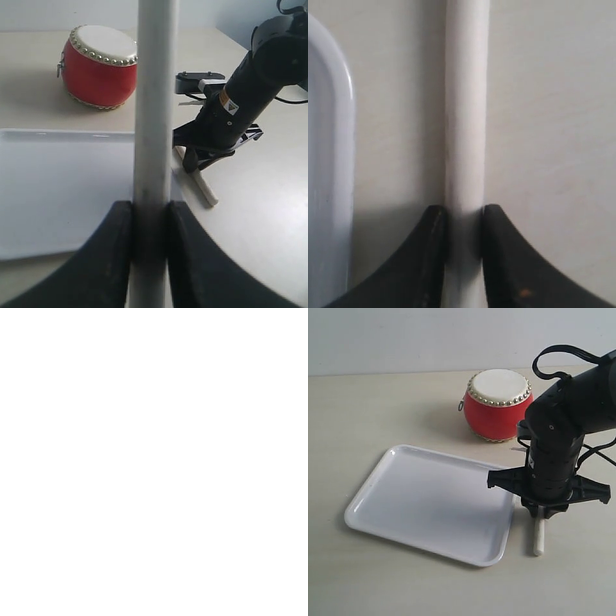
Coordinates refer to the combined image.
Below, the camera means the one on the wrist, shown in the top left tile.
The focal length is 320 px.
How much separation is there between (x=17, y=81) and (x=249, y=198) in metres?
0.437

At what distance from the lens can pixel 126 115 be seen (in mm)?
575

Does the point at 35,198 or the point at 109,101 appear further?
the point at 109,101

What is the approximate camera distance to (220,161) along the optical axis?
559 mm

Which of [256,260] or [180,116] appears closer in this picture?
[256,260]

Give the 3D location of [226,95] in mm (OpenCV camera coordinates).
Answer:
(91, -73, 398)

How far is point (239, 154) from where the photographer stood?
0.591m

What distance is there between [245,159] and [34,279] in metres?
0.397

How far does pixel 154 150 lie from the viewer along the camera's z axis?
0.342 feet

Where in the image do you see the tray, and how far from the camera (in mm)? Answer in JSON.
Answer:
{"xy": [54, 186], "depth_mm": 416}

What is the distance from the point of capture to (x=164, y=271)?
11.2cm

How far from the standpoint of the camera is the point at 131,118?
22.58 inches

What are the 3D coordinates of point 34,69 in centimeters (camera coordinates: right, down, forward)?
(-22.4, -15.7, 59.4)

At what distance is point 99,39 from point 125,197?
0.273 m

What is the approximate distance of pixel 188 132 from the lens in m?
0.442

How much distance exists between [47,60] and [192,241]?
2.047 feet

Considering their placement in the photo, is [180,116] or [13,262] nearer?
[13,262]

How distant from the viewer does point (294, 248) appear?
1.531ft

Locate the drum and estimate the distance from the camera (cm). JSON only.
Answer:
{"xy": [99, 66], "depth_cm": 50.4}
